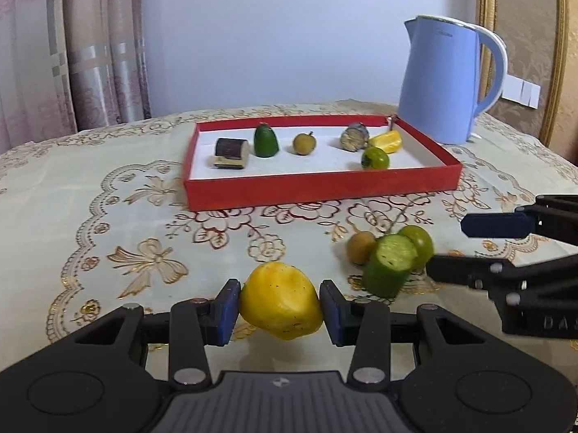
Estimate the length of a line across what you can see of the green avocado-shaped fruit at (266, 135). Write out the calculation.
Physical span: about 4.4 cm
Endpoints: (266, 123), (266, 157)
Span in the image = 157 - 123 = 34 px
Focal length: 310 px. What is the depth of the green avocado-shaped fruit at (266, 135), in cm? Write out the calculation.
Distance from the camera = focal length * physical span / span in the image = 310 * 4.4 / 34 = 40.1 cm
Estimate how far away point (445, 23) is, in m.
0.386
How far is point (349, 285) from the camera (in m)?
0.217
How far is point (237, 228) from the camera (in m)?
0.271
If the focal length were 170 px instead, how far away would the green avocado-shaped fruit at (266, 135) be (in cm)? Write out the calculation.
Distance from the camera = focal length * physical span / span in the image = 170 * 4.4 / 34 = 22.0 cm
